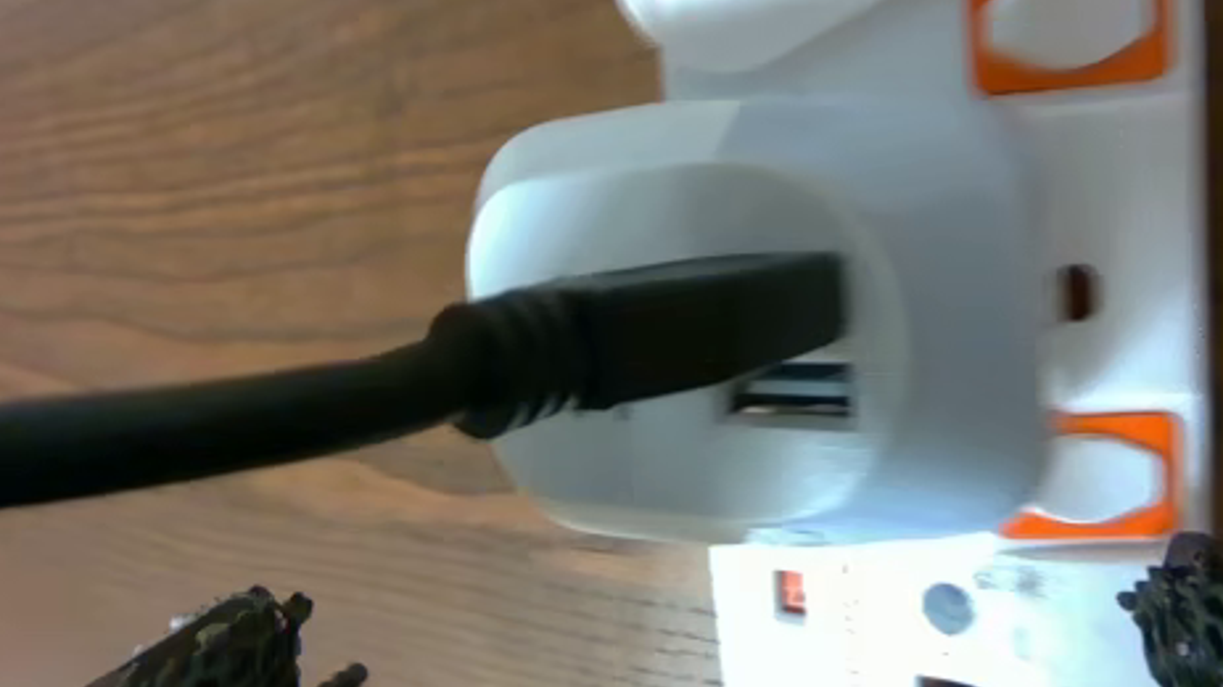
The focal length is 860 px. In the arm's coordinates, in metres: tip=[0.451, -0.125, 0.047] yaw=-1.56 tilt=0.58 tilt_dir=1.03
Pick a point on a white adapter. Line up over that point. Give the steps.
White adapter: pixel (894, 455)
Spot straight below the gripper: (795, 543)
Error right in the picture ≈ 0.023 m
Error up in the picture ≈ 0.026 m
Picture right, in the arm's axes = (cos(yaw), sin(yaw)) = (cos(-1.56), sin(-1.56)) = (0.011, -1.000)
Picture up, in the arm's axes = (-sin(yaw), cos(yaw)) = (1.000, 0.011)
Move = error right × picture right + error up × picture up = 0.023 × (0.011, -1.000) + 0.026 × (1.000, 0.011) = (0.026, -0.023) m
Target = tip + move = (0.451, -0.125) + (0.026, -0.023) = (0.477, -0.148) m
Distance to move = √(0.026² + (-0.023)²) = 0.035 m
Already lined up (within 0.02 m)? 0.035 ≥ 0.02, so no
